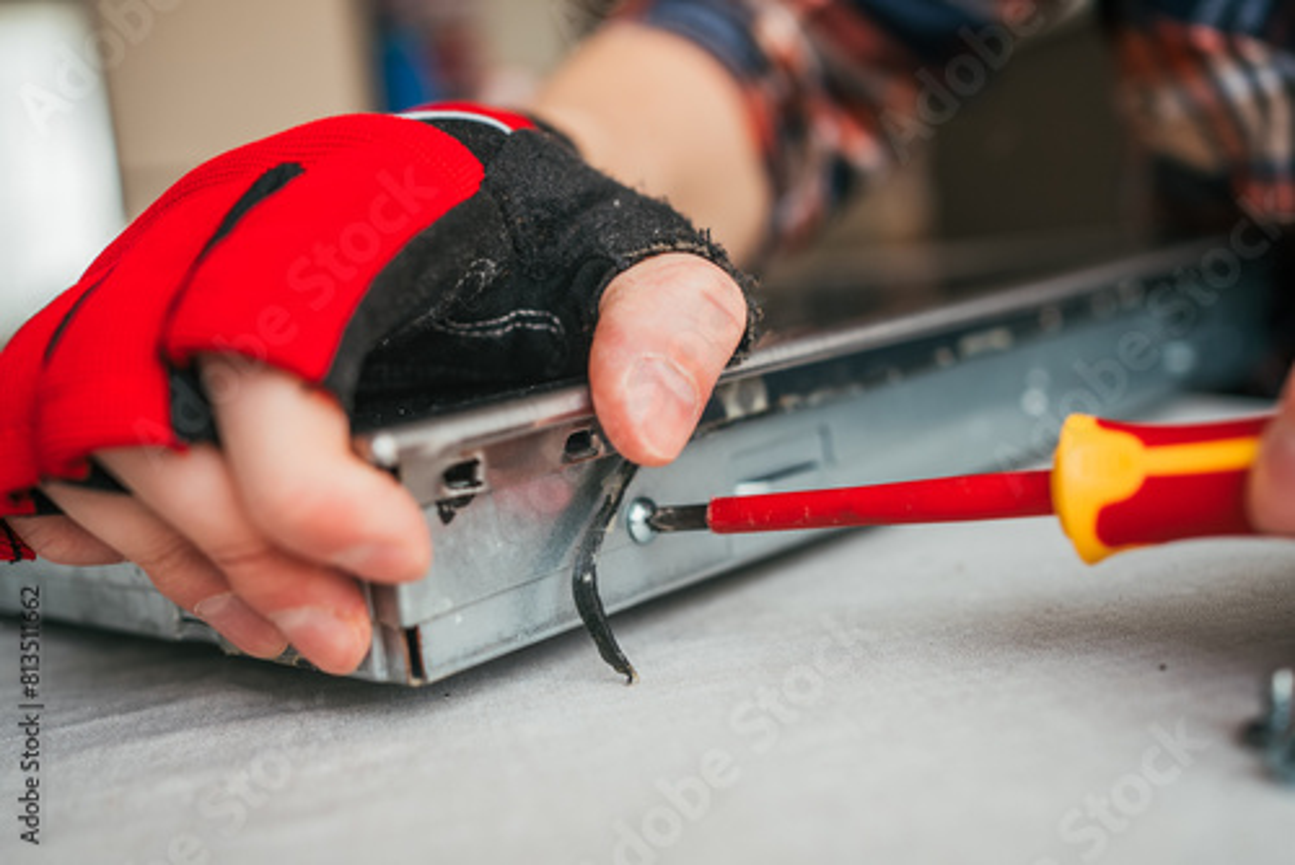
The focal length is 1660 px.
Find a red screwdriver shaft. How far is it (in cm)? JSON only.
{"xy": [889, 503], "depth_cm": 34.7}
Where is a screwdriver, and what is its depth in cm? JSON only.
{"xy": [1078, 493], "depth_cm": 31.9}
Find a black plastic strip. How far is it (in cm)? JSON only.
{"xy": [591, 573], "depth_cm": 37.7}
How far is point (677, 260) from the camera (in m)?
0.38
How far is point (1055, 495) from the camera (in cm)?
32.3
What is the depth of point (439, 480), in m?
0.35
